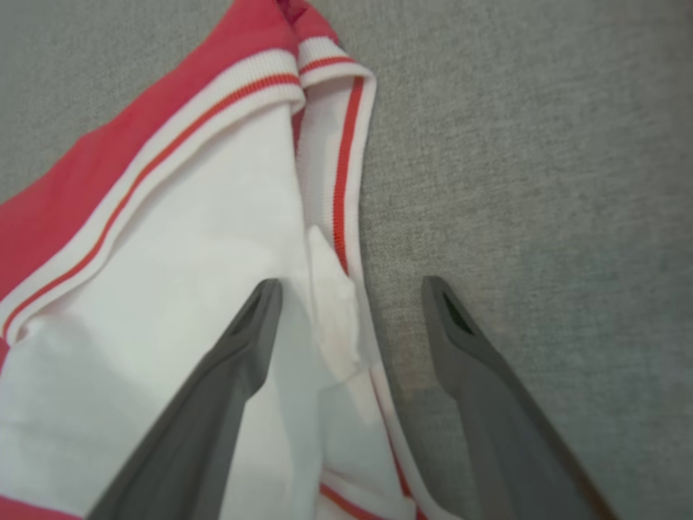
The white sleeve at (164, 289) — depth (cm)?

12.4 cm.

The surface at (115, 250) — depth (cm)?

13.3 cm.

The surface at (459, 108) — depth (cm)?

9.7 cm.

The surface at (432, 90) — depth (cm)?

10.0 cm.

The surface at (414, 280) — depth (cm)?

10.0 cm.

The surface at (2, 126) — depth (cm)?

17.6 cm.

